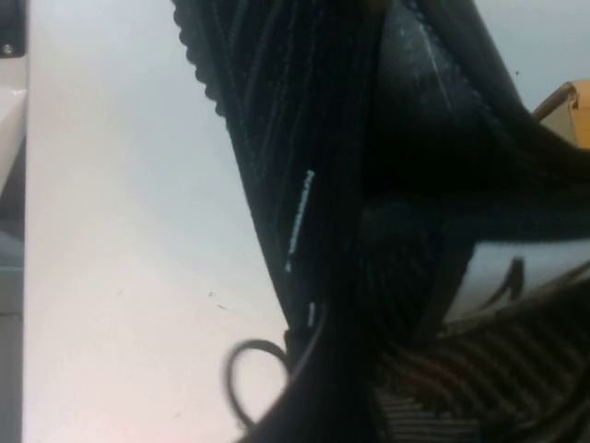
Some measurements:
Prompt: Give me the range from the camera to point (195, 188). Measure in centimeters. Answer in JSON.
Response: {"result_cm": 40.4}

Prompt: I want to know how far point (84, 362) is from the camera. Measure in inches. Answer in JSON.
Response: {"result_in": 14.7}

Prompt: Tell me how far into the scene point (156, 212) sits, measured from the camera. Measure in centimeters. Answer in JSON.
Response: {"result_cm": 39.9}

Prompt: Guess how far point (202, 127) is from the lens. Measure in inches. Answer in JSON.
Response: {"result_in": 16.3}

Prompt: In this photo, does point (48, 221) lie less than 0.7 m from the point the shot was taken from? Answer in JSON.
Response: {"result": true}

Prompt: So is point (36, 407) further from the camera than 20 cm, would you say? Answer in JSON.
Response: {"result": true}

